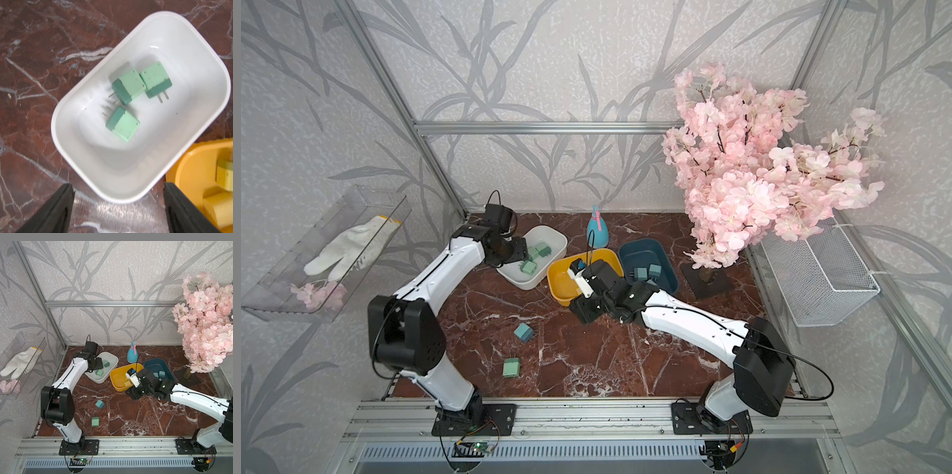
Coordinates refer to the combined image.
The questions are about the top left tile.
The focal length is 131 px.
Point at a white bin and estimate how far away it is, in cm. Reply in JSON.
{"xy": [190, 66], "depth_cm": 22.7}
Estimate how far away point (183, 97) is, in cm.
24.6
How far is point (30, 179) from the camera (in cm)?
22.8
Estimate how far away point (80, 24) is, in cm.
24.1
